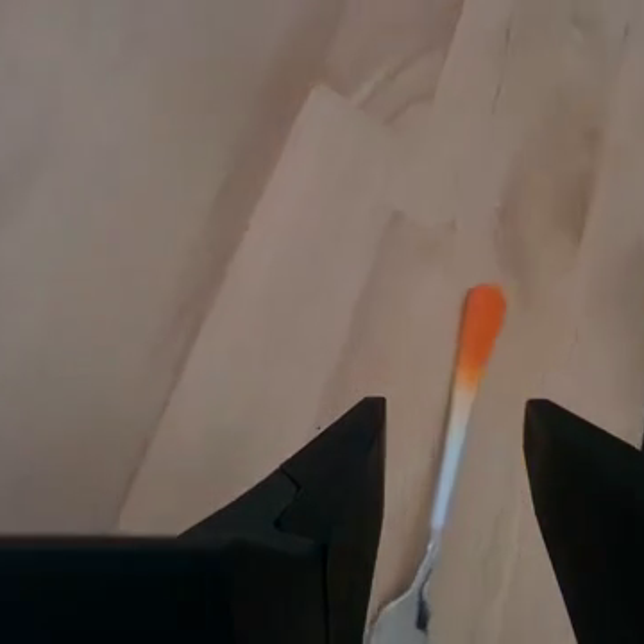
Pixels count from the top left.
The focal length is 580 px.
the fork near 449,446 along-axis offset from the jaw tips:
9 centimeters
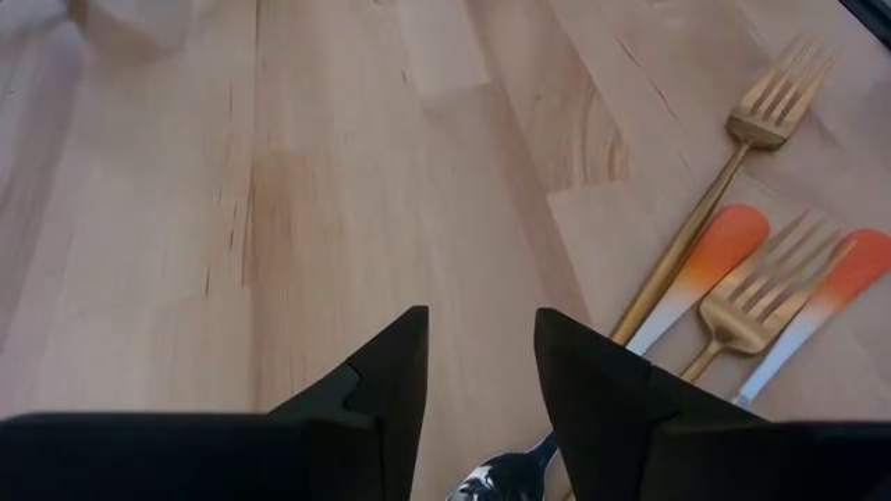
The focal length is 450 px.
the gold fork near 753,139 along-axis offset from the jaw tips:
12 centimeters
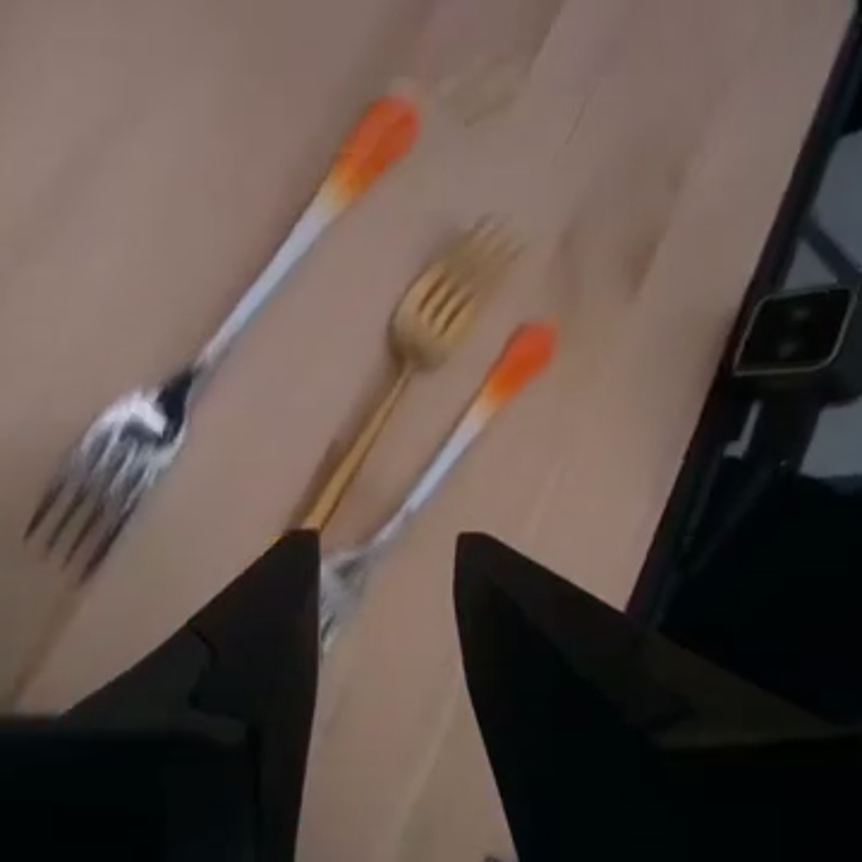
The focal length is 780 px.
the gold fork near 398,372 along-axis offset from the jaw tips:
18 centimeters
